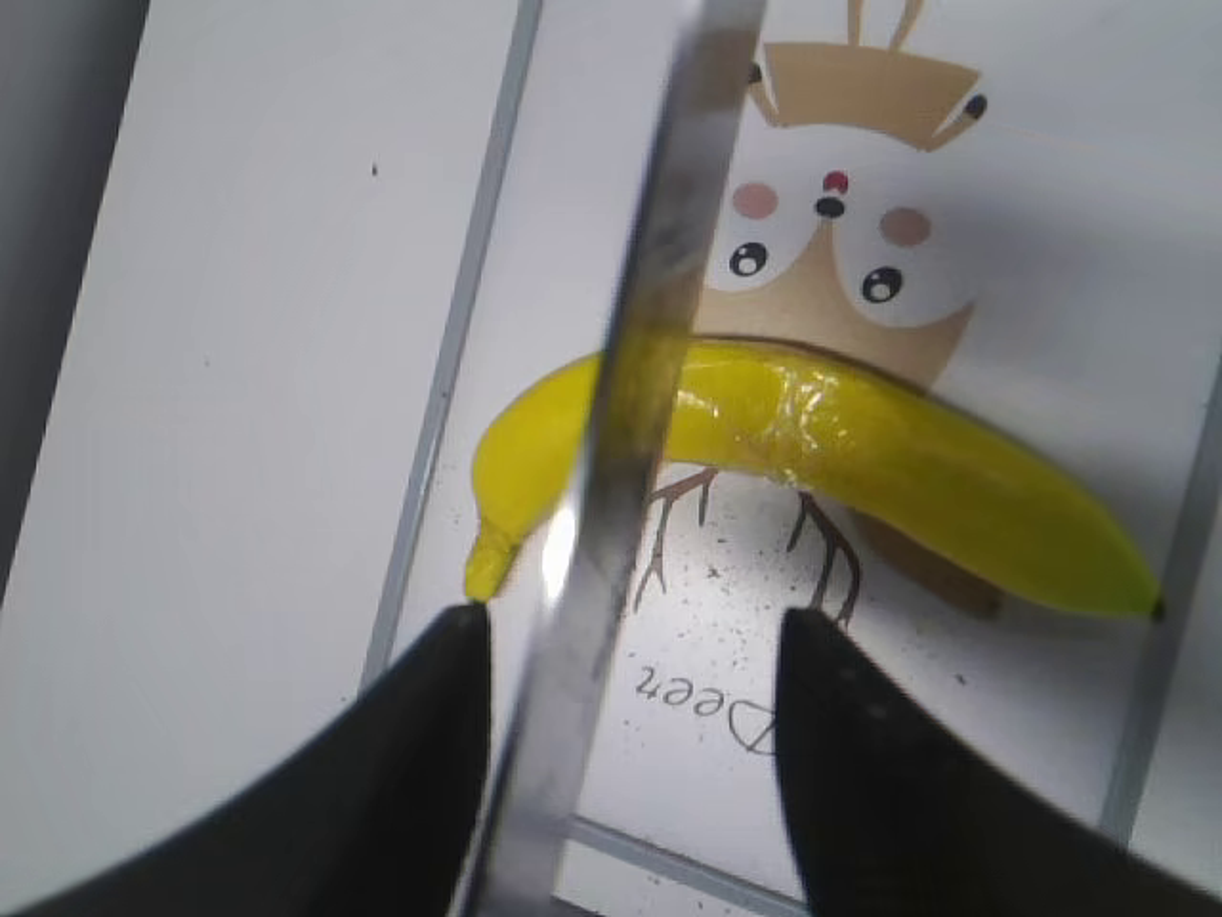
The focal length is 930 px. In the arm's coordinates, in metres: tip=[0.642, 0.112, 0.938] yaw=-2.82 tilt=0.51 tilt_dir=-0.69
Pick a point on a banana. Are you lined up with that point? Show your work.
Banana: pixel (812, 421)
Spot straight below the gripper: (777, 579)
Gap right in the picture ≈ 0.012 m
Gap up in the picture ≈ 0.043 m
Picture right, in the arm's axes = (cos(yaw), sin(yaw)) = (cos(-2.82), sin(-2.82)) = (-0.949, -0.316)
Picture up, in the arm's axes = (-sin(yaw), cos(yaw)) = (0.316, -0.949)
Move = gap right × picture right + gap up × picture up = 0.012 × (-0.949, -0.316) + 0.043 × (0.316, -0.949) = (0.002, -0.045) m
Target = tip + move = (0.642, 0.112) + (0.002, -0.045) = (0.644, 0.067) m
Length of the move = √(0.002² + (-0.045)²) = 0.045 m
Lined up (within 0.02 m)? 0.045 ≥ 0.02, so no
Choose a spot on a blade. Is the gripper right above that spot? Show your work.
Blade: pixel (592, 543)
Spot straight below the gripper: (777, 579)
Gap right in the picture ≈ -0.056 m
Gap up in the picture ≈ 0.009 m
Picture right, in the arm's axes = (cos(yaw), sin(yaw)) = (cos(-2.82), sin(-2.82)) = (-0.949, -0.316)
Picture up, in the arm's axes = (-sin(yaw), cos(yaw)) = (0.316, -0.949)
Move = gap right × picture right + gap up × picture up = -0.056 × (-0.949, -0.316) + 0.009 × (0.316, -0.949) = (0.056, 0.009) m
Target = tip + move = (0.642, 0.112) + (0.056, 0.009) = (0.698, 0.121) m
Length of the move = √(0.056² + 0.009²) = 0.057 m
Lined up (within 0.02 m)? 0.057 ≥ 0.02, so no
